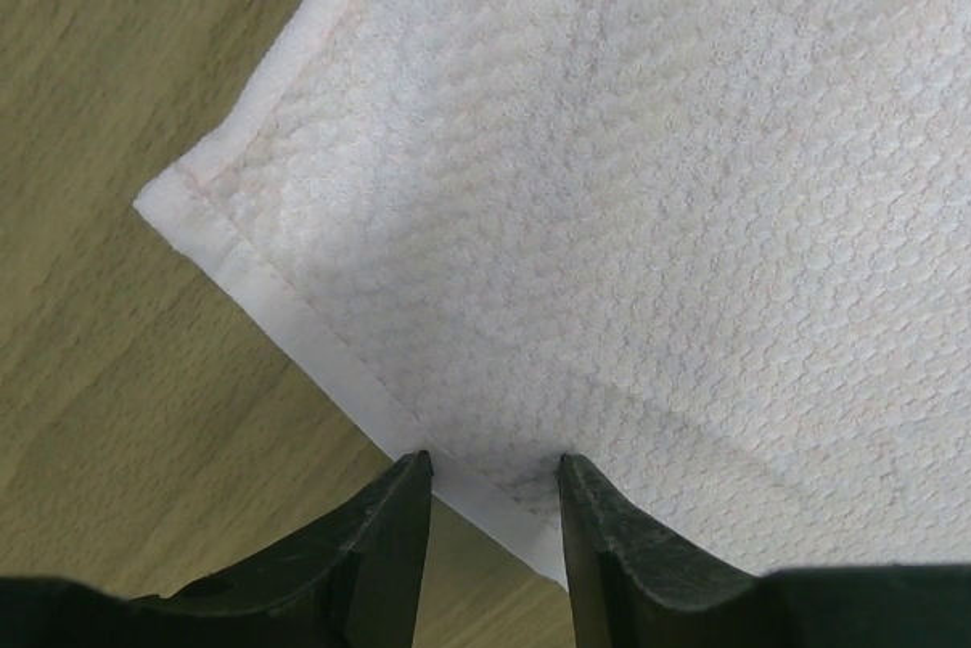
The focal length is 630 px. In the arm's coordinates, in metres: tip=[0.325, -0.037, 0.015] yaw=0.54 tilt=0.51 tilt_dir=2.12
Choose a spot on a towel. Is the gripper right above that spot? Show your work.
Towel: at (701, 245)
Going straight down, the gripper lands at: (494, 459)
Offset right in the image ≈ 0.044 m
Offset up in the image ≈ 0.050 m
Image right, in the arm's axes = (cos(yaw), sin(yaw)) = (cos(0.54), sin(0.54)) = (0.858, 0.514)
Image up, in the arm's axes = (-sin(yaw), cos(yaw)) = (-0.514, 0.858)
Move = offset right × image right + offset up × image up = 0.044 × (0.858, 0.514) + 0.050 × (-0.514, 0.858) = (0.012, 0.066) m
Target = tip + move = (0.325, -0.037) + (0.012, 0.066) = (0.337, 0.029) m
Distance to move = √(0.012² + 0.066²) = 0.067 m
Lined up (within 0.02 m)? 0.067 ≥ 0.02, so no
